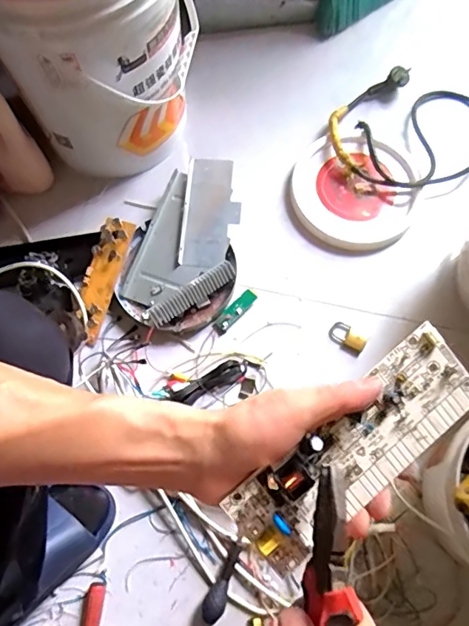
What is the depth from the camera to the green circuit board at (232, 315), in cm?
82.4
